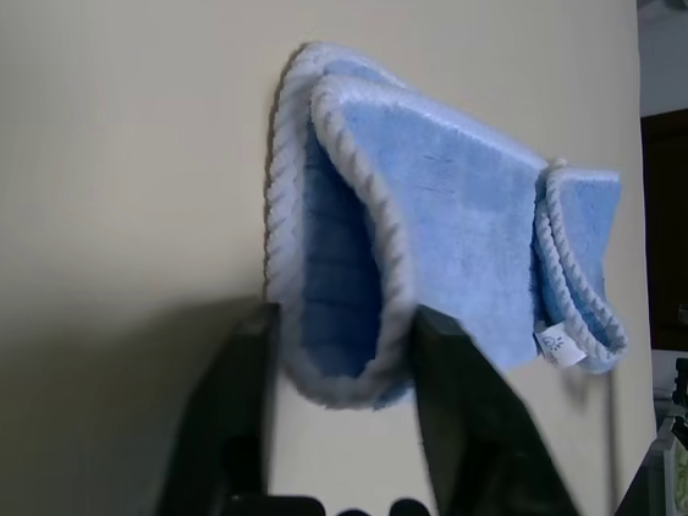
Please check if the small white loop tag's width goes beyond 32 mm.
no
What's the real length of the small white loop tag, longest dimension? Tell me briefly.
Roughly 24 mm.
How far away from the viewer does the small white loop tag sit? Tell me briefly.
Somewhere near 247 mm.
